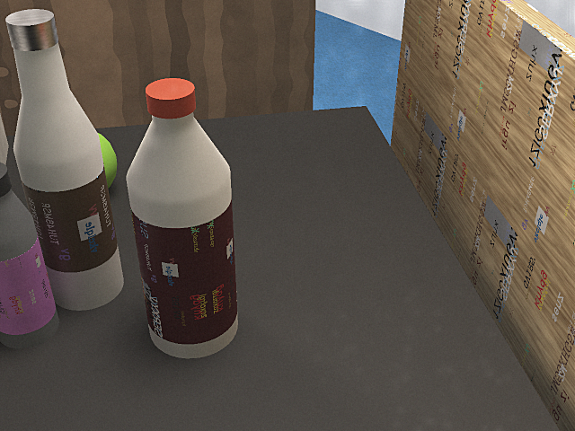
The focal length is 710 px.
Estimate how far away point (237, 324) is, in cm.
55.5
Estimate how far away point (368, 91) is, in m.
3.023
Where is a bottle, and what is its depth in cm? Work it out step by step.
Pixel: (183, 227)
Edge pixels: (133, 220), (232, 215)
Size in the image = sqrt((232 - 133)**2 + (220 - 215)**2) = 99 px
Physical size ~ 6.6 cm
Depth = focal length * physical size / size in the image = 710 * 6.6 / 99 = 47.3 cm
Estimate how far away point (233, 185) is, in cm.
71.9
